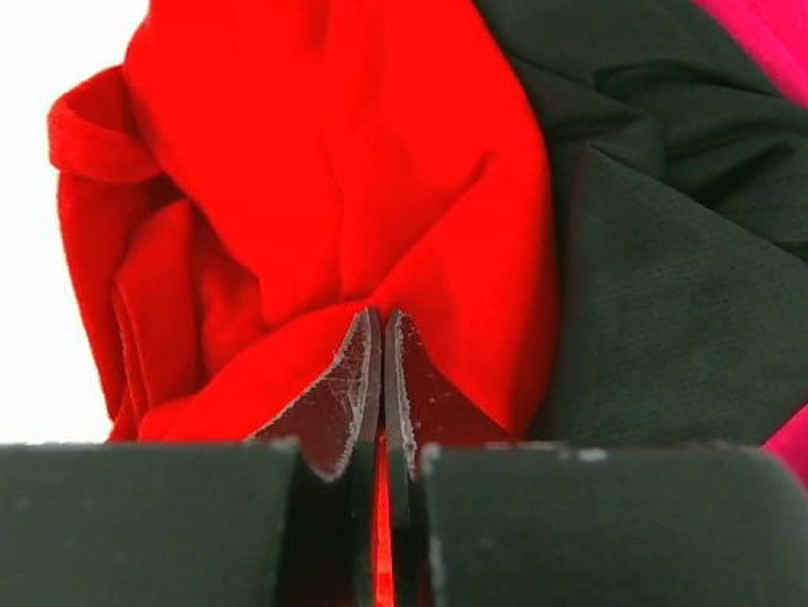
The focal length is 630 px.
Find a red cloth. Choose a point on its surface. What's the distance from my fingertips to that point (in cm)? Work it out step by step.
Where the fingertips would meet: at (384, 329), depth ≈ 14.9 cm
Red cloth: at (311, 148), depth ≈ 16.1 cm
Forward = object depth - fingertip depth = 16.1 - 14.9 = 1.2 cm
Right of the fingertips ≈ -1.9 cm
Down from the fingertips ≈ -4.5 cm
Distance = sqrt(forward^2 + right^2 + down^2) = sqrt(1.2^2 + (-1.9)^2 + (-4.5)^2) = 5.0 cm
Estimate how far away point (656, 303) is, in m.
0.132
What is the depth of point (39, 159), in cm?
21.1
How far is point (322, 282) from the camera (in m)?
0.164
